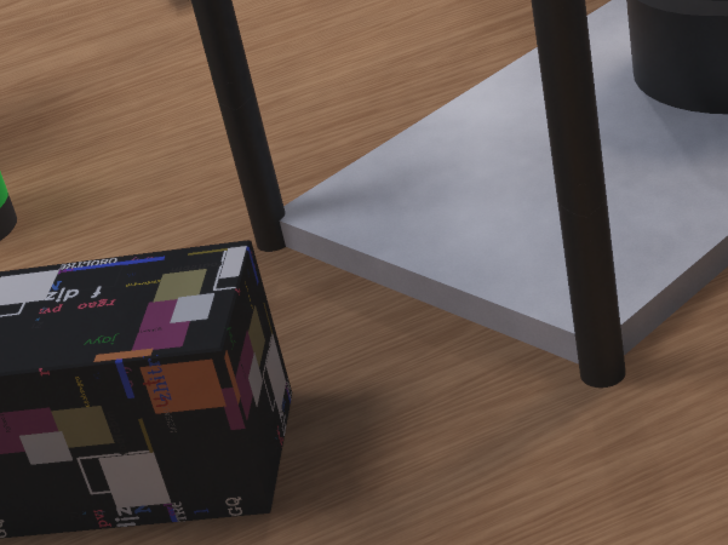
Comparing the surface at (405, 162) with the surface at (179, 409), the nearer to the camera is the surface at (179, 409).
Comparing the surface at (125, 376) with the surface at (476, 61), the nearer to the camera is the surface at (125, 376).
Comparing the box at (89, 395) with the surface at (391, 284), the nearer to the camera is the box at (89, 395).
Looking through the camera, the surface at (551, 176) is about twenty-four inches away.
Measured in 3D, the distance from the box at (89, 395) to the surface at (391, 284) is seven inches.
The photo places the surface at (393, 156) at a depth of twenty-five inches.
